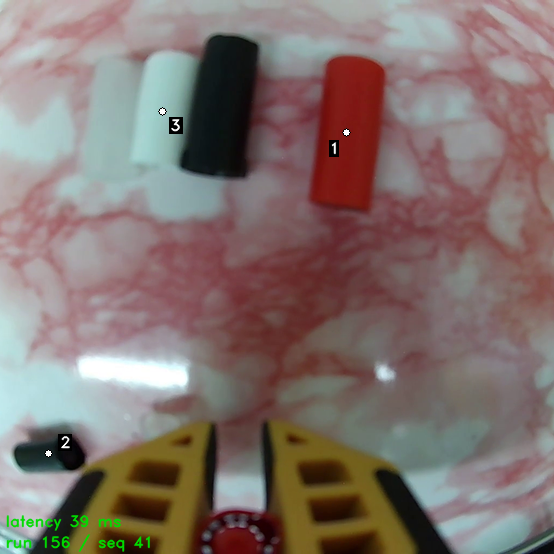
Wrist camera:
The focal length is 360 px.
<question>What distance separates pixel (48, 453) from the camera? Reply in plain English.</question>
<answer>It's 10.2 cm away.</answer>
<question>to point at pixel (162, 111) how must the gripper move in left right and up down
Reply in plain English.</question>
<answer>2.2 cm left and 7.9 cm up, then it's aligned.</answer>
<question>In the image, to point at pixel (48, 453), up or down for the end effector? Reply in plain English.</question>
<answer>I'd say down.</answer>
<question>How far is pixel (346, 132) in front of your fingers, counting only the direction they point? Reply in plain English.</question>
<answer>Something like 2.5 cm.</answer>
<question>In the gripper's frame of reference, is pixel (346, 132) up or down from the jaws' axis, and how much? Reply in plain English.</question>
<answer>7.5 cm up relative to the gripper axis.</answer>
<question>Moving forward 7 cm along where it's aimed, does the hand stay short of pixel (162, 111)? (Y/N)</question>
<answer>N</answer>
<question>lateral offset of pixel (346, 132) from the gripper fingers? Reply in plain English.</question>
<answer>That's 2.2 cm right.</answer>
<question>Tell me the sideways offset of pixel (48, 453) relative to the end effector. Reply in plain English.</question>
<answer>From here, 7.3 cm left.</answer>
